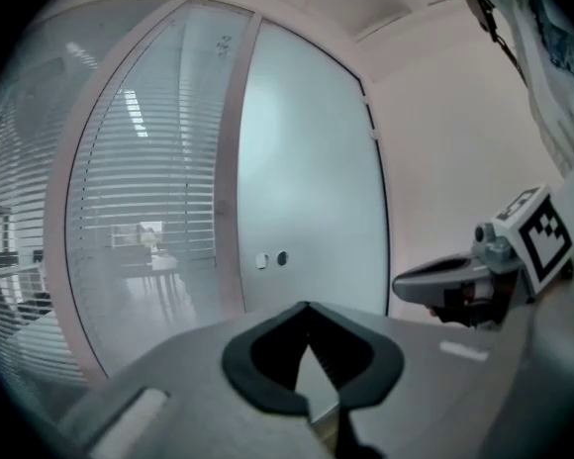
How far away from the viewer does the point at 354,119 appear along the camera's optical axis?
673 mm

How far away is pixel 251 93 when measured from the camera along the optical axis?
1.248 feet

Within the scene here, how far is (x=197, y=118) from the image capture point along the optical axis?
285 mm

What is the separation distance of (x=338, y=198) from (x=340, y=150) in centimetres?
22.8

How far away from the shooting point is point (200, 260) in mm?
296

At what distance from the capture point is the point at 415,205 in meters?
0.69

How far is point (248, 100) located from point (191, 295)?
56.0cm

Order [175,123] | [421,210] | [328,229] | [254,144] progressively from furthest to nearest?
[421,210] > [328,229] > [254,144] > [175,123]

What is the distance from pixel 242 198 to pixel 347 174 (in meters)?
0.47

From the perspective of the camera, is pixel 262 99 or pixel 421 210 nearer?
pixel 262 99

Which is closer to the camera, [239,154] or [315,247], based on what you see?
[239,154]

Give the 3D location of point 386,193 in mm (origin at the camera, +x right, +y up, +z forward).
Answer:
(584, 215, 758)

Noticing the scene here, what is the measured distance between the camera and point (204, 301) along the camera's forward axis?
0.29 m

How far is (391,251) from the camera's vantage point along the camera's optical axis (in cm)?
75.9

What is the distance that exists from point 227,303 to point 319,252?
12.61 inches

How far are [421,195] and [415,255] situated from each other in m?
0.36

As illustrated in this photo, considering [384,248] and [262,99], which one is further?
[384,248]

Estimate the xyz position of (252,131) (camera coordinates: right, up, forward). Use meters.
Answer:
(-0.104, 0.288, 0.387)

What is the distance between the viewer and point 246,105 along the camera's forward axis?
14.74 inches

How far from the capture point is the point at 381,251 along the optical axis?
0.72 m

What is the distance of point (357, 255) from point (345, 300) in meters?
0.20

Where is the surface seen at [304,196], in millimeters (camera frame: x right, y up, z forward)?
(56, 108, 474)

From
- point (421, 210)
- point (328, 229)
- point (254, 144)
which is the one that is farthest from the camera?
point (421, 210)
